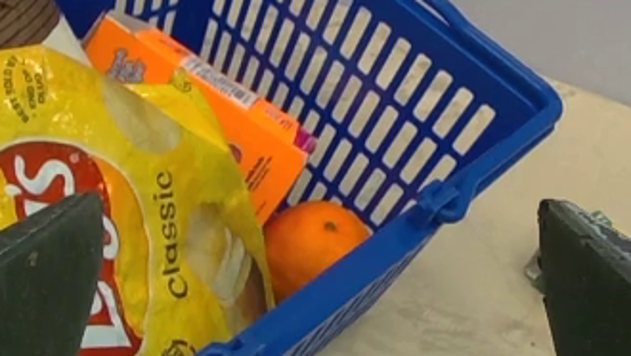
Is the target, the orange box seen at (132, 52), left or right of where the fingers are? Left.
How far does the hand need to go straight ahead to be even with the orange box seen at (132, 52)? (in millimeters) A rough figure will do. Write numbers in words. Two hundred thirty-four millimetres.
